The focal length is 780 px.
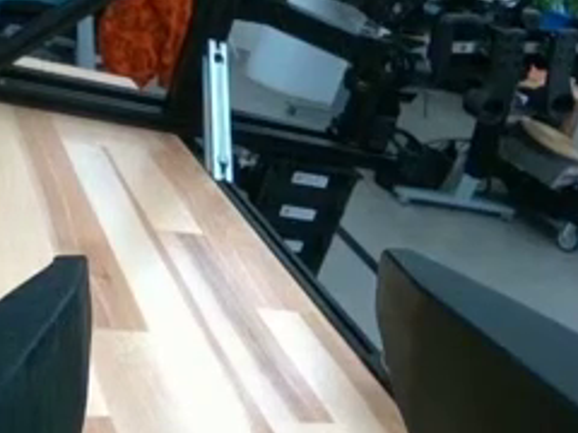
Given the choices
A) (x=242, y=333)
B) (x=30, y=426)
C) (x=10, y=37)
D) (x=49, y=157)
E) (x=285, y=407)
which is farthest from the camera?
(x=10, y=37)

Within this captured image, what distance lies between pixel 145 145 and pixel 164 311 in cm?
31.2

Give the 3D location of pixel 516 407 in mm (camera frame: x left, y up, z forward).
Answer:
(-20, -17, 78)

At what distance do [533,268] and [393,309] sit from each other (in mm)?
3267

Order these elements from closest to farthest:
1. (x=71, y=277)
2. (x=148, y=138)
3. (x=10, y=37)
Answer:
1. (x=71, y=277)
2. (x=10, y=37)
3. (x=148, y=138)

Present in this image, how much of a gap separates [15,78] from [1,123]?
90 millimetres

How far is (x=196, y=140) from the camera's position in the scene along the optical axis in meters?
0.817

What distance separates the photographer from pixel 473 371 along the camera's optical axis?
8.5 cm

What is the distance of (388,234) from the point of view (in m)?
3.027

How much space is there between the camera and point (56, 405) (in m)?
0.081

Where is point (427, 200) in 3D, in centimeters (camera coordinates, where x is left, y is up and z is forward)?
(-59.5, 7.7, 360.9)

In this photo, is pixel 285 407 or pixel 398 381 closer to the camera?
pixel 398 381

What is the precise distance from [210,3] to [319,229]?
0.325 metres

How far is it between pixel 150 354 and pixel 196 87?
0.432m

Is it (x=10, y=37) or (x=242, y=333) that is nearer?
(x=242, y=333)

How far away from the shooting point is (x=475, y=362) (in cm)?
8.4

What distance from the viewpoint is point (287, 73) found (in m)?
4.295

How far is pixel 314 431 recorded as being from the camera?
1.428ft

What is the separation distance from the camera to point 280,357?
49.2cm

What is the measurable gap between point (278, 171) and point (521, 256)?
256.9 centimetres

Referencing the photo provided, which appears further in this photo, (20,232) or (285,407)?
(20,232)

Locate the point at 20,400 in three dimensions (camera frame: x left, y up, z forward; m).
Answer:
(0.024, -0.017, 0.068)

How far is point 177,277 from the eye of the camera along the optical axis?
0.536 meters
